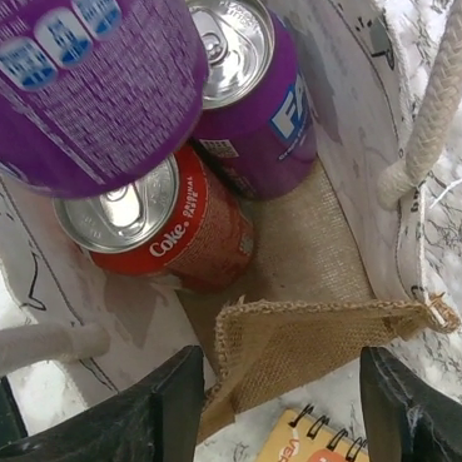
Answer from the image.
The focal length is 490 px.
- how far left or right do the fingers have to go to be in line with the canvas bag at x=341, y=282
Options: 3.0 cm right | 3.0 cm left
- 3.0 cm right
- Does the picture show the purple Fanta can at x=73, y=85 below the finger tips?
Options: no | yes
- no
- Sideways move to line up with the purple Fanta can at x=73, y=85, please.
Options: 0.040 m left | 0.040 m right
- 0.040 m left
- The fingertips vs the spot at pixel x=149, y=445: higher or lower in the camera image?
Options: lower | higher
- higher
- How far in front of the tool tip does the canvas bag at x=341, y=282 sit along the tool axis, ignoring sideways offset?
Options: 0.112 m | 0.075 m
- 0.112 m
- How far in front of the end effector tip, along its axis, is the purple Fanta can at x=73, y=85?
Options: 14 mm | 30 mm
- 14 mm
